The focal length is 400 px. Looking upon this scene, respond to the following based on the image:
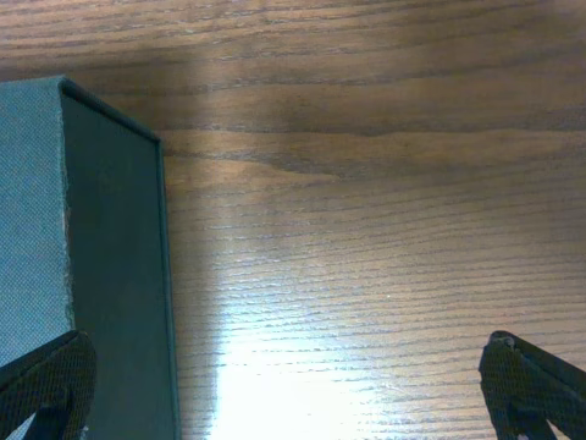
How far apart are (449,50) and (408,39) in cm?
2.1

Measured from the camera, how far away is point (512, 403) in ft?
0.277

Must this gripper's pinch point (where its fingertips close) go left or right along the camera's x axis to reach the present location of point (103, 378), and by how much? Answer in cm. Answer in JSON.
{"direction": "left", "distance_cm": 6.4}

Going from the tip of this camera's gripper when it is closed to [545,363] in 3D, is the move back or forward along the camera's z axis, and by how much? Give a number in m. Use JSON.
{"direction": "back", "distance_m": 0.019}

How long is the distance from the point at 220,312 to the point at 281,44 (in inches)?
5.51

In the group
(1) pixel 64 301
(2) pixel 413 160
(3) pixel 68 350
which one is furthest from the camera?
(2) pixel 413 160

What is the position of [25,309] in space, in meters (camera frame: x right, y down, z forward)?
(-0.082, 0.028, 0.120)

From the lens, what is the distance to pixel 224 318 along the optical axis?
199 millimetres

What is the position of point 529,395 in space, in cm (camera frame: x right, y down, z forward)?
(4.7, 3.5, 7.9)

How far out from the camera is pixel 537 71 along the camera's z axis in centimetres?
19.4

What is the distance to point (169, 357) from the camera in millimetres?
193

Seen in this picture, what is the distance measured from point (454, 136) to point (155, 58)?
159 mm

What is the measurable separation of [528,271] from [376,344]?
80 millimetres

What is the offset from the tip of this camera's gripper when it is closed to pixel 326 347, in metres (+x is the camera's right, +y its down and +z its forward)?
(0.018, 0.028, 0.100)

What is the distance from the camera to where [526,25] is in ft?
0.640

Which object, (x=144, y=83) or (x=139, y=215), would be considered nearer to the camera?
(x=139, y=215)

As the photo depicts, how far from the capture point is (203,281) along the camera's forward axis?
20.0 centimetres

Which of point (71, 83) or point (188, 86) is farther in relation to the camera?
point (188, 86)

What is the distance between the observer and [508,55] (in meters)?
0.195

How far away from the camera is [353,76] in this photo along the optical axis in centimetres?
20.0

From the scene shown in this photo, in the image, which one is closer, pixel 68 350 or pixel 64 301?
pixel 68 350

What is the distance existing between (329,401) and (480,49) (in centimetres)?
18.9

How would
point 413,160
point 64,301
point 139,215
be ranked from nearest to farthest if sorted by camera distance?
point 64,301
point 139,215
point 413,160

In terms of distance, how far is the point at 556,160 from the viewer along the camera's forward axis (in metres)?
0.192

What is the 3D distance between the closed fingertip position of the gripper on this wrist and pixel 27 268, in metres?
0.085

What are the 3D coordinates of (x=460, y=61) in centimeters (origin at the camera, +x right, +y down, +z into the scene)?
(8.3, -7.9, 19.7)

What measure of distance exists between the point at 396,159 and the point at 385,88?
0.119ft
